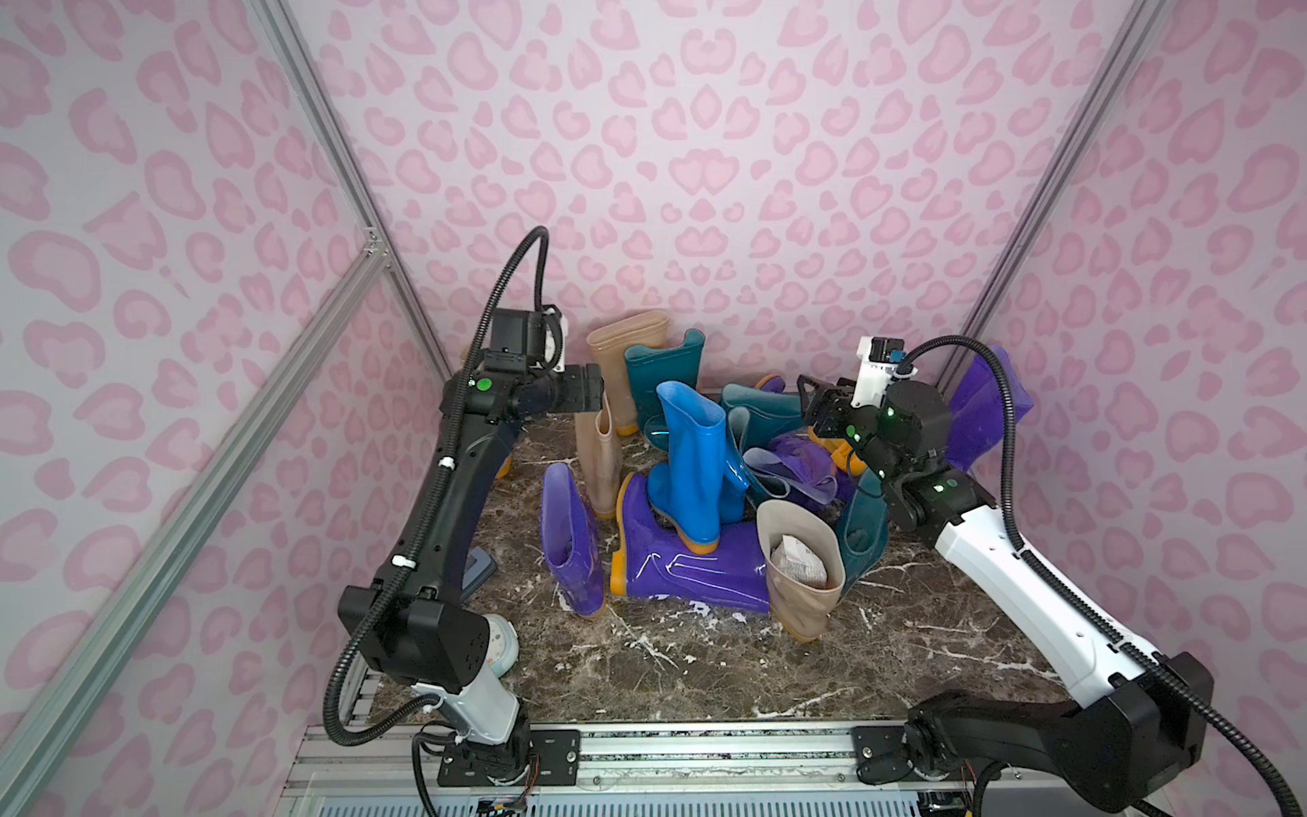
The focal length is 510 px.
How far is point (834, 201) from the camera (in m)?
0.932
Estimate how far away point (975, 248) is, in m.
0.994
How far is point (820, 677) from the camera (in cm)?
82.3
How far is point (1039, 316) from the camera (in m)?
0.951
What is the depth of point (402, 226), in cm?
95.1
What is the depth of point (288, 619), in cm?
75.8
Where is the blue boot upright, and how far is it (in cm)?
(698, 489), 81.0 cm
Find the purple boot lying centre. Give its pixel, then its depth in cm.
(649, 561), 87.7 cm
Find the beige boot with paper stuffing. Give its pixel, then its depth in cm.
(802, 545), 74.7 cm
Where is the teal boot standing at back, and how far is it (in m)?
(649, 367), 0.942 m
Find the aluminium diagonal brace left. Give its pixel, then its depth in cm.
(175, 538), 54.8 cm
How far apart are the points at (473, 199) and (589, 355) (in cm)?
34.4
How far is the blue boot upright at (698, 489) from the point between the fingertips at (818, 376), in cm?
25.1
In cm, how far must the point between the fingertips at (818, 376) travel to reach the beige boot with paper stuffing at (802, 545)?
24.8
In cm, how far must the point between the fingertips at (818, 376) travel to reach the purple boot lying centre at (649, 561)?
41.6
